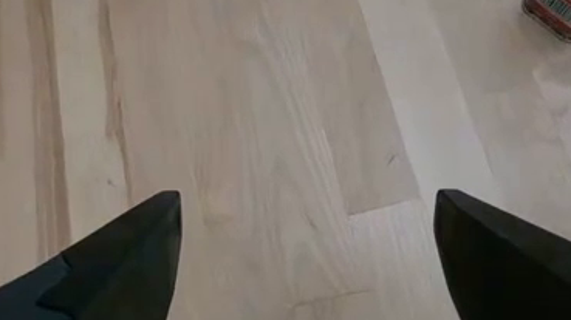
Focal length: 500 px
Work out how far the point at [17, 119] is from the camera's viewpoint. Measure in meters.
About 0.366 m.
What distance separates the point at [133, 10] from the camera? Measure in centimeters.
It's roughly 37.7 cm from the lens.
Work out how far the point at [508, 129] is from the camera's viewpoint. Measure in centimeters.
Maybe 32.7 cm.
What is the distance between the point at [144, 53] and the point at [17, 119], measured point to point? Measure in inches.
approx 4.3 in
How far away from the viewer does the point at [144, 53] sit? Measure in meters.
It's 0.367 m away.
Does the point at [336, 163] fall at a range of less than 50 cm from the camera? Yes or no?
yes
